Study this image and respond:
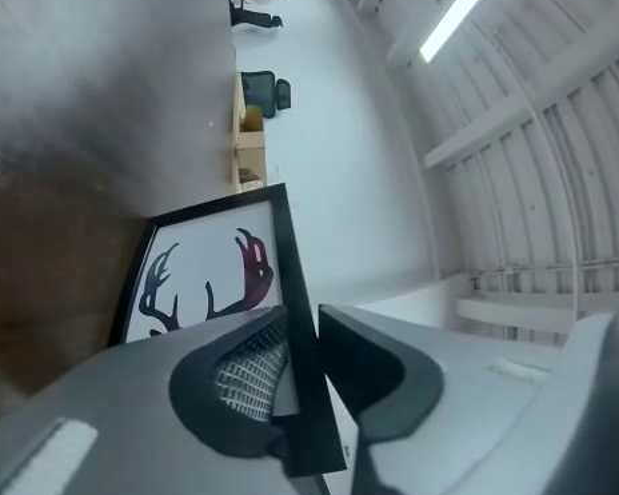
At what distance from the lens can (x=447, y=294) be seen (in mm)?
1734

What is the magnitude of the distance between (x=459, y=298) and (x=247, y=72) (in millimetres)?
2953

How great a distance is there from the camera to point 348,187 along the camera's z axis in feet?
5.937

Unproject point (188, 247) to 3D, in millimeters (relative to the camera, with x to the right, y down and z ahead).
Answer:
(-87, 2, 134)

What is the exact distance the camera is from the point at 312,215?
1749 millimetres

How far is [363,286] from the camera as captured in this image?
1806mm

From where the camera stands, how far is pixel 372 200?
1842 millimetres

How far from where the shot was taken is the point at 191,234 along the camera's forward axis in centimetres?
13.8

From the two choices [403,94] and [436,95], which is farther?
[403,94]

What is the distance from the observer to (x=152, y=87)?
5.31 inches

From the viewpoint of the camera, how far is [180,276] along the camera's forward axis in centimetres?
12.6

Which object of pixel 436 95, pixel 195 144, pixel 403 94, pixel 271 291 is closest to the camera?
pixel 271 291

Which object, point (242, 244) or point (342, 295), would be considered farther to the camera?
point (342, 295)

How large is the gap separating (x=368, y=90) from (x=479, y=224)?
6.426 feet

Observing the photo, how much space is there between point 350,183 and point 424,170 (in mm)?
890

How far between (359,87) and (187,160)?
2.517 meters

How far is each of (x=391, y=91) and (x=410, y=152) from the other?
86.2 cm

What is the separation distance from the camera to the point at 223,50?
40.8 centimetres

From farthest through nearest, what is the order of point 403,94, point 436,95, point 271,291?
point 403,94 → point 436,95 → point 271,291

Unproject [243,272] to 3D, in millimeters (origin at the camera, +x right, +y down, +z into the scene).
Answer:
(-42, 17, 126)

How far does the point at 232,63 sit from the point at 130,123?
0.804 metres

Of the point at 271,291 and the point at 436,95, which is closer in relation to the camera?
the point at 271,291

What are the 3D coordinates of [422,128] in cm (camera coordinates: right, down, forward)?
(135.1, -135.7, 192.4)
